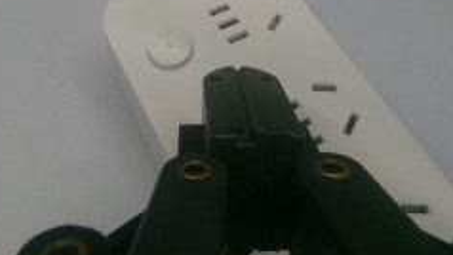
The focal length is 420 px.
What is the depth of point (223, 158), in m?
0.067
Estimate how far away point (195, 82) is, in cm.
12.8
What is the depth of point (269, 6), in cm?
14.3
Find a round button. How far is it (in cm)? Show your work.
Pixel: (170, 50)
Edge pixels: (147, 49), (191, 49)
Span in pixels = 191 - 147 = 44 px
Actual span ≈ 1.4 cm
Depth = focal length · actual span / span in pixels = 420 · 1.4 / 44 = 13.4 cm
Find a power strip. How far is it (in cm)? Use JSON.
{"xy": [236, 52], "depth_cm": 13.4}
